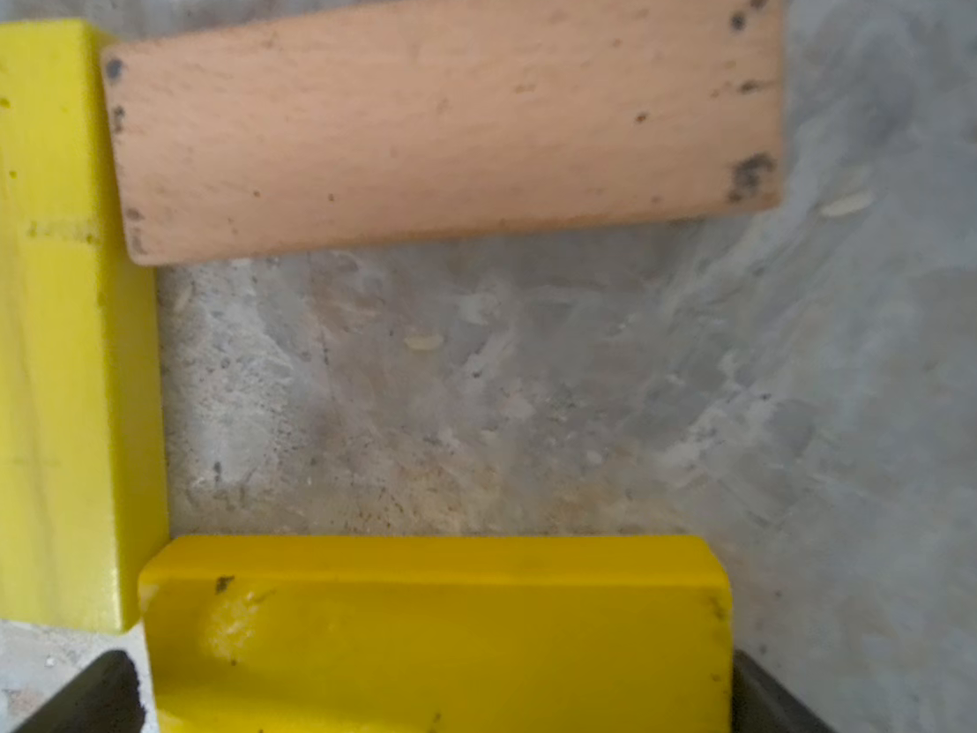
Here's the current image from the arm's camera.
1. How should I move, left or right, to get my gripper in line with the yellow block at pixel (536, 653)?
Right
